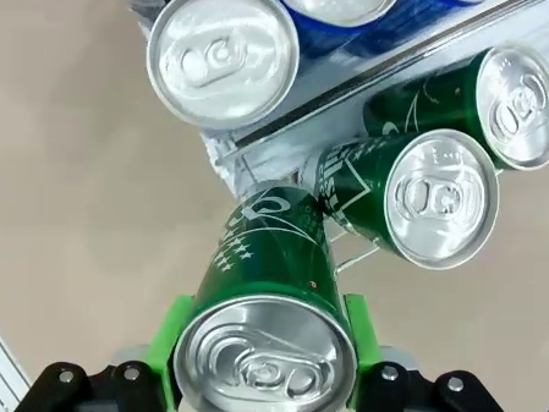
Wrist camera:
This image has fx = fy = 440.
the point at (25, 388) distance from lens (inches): 17.4
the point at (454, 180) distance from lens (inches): 6.3
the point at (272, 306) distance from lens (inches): 4.1
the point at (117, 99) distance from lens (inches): 10.9
